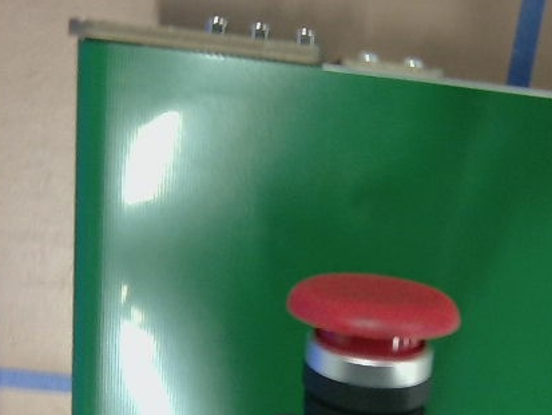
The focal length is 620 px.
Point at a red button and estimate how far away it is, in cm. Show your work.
Pixel: (372, 305)
Edges: (288, 298), (459, 315)
Size in the image = sqrt((459 - 288)**2 + (315 - 298)**2) = 172 px
Actual size ~ 3.8 cm
Depth = focal length * actual size / size in the image = 620 * 3.8 / 172 = 13.7 cm
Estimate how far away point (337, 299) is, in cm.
13.6
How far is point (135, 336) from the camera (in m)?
0.220
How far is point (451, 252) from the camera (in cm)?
21.3
